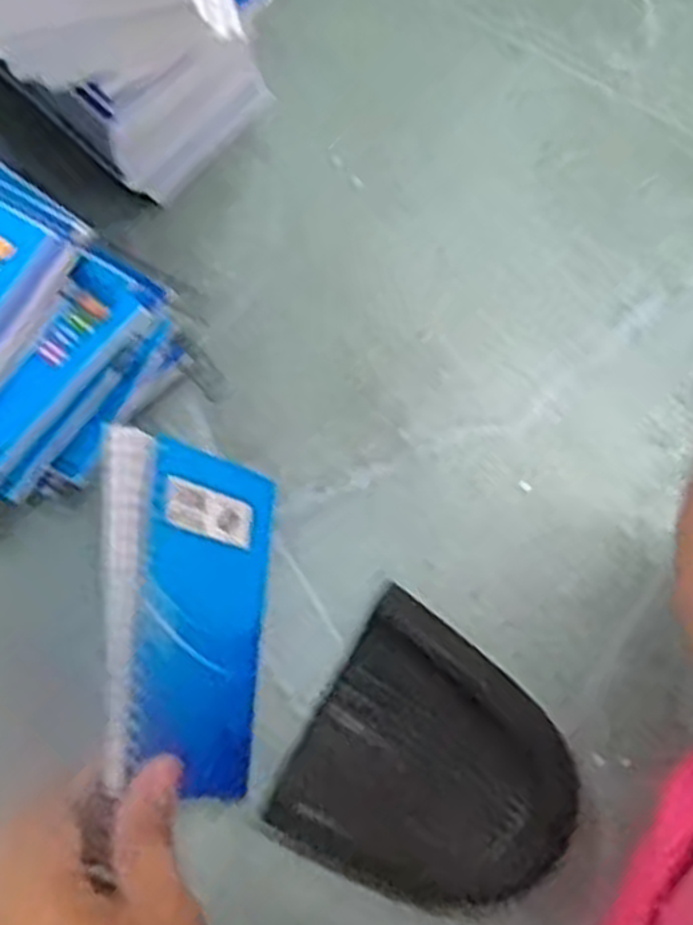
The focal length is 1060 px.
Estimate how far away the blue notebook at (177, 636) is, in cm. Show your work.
Edges: (186, 445), (186, 798)
True size ≈ 13.7 cm
Size in the image = 798 - 445 = 353 px
Depth = focal length × true size / size in the image = 1060 × 13.7 / 353 = 41.1 cm
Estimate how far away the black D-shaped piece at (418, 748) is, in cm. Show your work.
Edges: (318, 702), (568, 846)
True size ≈ 11.1 cm
Size in the image = √((568 - 318)² + (846 - 702)²) = 289 px
Depth = focal length × true size / size in the image = 1060 × 11.1 / 289 = 40.7 cm
